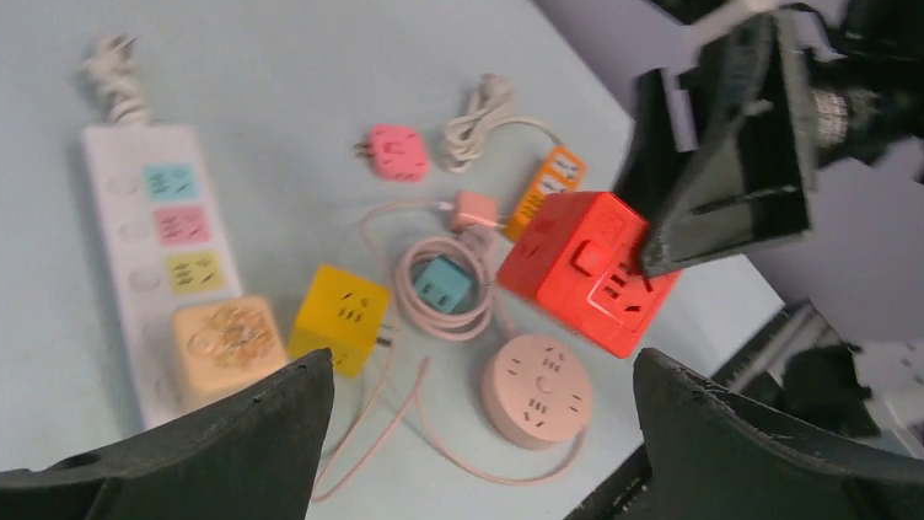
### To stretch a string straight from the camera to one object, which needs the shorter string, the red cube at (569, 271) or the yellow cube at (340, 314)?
the red cube

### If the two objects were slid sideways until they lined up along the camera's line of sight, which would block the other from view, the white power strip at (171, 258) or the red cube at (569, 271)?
the red cube

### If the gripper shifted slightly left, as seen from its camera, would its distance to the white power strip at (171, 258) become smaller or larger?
smaller

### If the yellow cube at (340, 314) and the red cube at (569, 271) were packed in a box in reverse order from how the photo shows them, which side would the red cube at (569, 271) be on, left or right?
left

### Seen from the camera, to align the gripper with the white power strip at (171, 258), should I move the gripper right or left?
left

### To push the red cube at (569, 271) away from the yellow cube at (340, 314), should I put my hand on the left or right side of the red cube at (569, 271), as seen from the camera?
left

